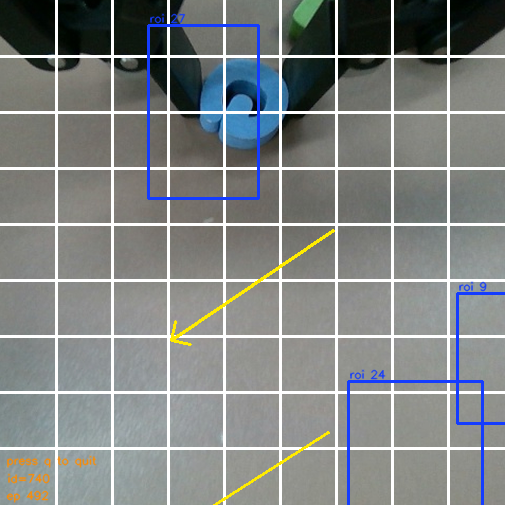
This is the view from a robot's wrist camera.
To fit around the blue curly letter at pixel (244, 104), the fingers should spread 1.2 inches.
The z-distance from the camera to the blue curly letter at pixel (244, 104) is 5.7 inches.
